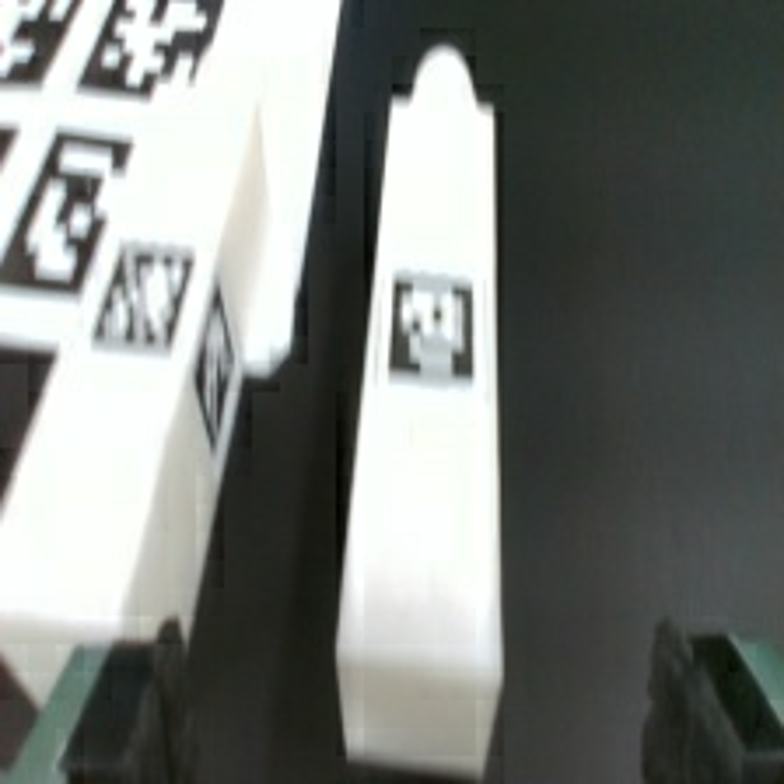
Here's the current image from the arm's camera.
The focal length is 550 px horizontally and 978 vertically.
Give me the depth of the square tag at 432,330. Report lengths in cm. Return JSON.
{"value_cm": 12.9}
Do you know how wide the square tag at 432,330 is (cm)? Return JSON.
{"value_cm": 1.8}
